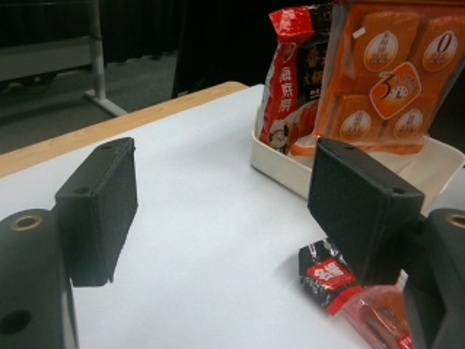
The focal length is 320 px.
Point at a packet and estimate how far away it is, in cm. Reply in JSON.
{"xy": [331, 286], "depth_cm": 29.9}
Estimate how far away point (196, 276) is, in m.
0.311
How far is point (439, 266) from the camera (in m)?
0.060
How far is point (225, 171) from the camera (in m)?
0.454
